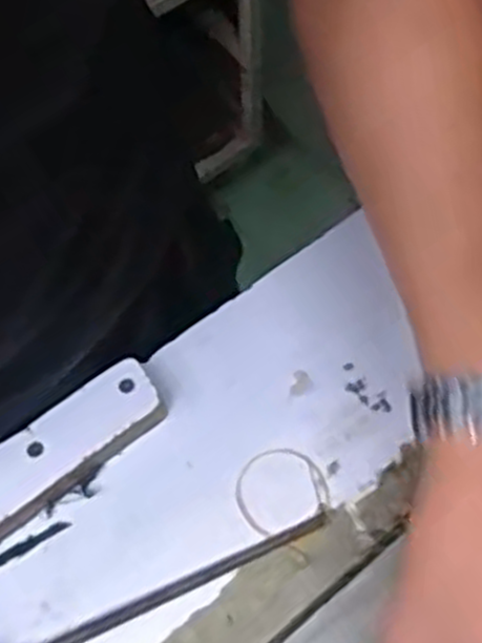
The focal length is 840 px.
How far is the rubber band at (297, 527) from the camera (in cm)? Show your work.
Endpoints: (265, 449), (295, 542)
Real span ≈ 5.1 cm
Span in pixels = √((295 − 265)² + (542 − 449)²) = 98 px
Depth = focal length × real span / span in pixels = 840 × 5.1 / 98 = 43.7 cm
